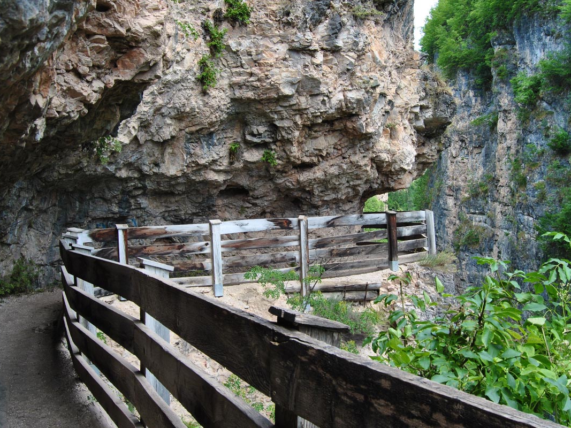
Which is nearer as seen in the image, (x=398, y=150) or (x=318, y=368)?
(x=318, y=368)

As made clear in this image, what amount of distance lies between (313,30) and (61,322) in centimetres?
816

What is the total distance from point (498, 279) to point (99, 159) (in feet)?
27.8

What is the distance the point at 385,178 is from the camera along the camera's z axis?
13103 mm

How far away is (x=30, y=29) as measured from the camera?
208 cm

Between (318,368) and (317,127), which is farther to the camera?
(317,127)

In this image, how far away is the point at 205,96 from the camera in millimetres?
9560

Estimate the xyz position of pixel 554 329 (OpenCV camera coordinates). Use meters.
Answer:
(1.05, 0.45, 1.73)

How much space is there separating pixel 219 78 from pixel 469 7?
42060 millimetres

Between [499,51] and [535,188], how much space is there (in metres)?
13.3

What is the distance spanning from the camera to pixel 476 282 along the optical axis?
32.7 meters

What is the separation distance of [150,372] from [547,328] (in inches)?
74.0

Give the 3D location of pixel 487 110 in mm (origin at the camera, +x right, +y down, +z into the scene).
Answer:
(17789, -9127, 39167)

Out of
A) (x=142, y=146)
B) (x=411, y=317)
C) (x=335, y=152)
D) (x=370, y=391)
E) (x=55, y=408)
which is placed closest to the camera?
(x=370, y=391)

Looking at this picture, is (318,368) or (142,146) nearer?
(318,368)

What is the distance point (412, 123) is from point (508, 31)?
30.6 m

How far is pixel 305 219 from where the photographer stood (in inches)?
294

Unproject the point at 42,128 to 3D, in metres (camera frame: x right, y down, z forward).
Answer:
(-2.04, -0.71, 3.81)

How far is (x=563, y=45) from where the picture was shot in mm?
31136

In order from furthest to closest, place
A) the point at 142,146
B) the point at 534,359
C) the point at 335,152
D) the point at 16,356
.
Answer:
the point at 335,152, the point at 142,146, the point at 16,356, the point at 534,359

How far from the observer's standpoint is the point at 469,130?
39.9m

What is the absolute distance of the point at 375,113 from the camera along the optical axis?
11.5 meters

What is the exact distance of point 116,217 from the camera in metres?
10.8
